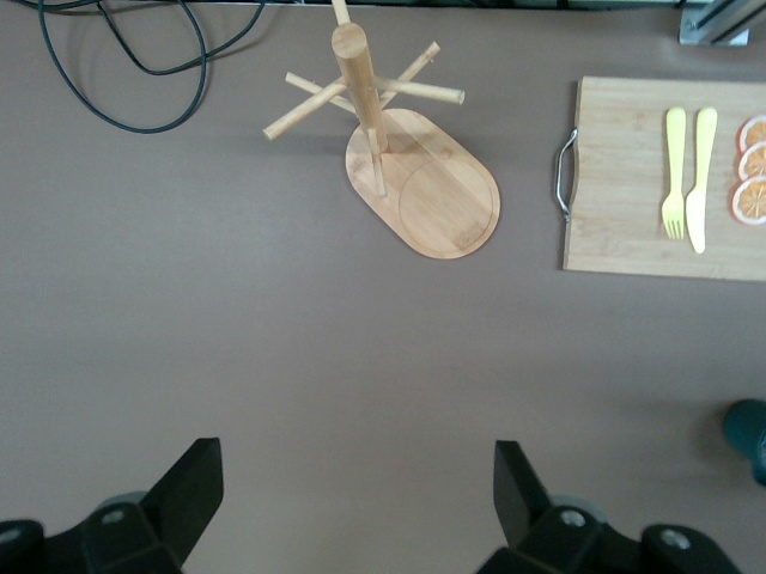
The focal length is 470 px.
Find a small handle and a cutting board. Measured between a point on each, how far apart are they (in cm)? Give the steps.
Small handle: pixel (572, 136), depth ≈ 57.6 cm
Cutting board: pixel (615, 232), depth ≈ 57.7 cm
Gap across the image ≈ 13.1 cm
Depth gap = 57.7 − 57.6 = 0.1 cm
Distance = √(gap across the image² + depth gap²) = √(13.1² + 0.1²) = 13.1 cm
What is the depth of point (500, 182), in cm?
59.7
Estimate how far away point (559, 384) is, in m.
0.608
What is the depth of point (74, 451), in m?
0.651
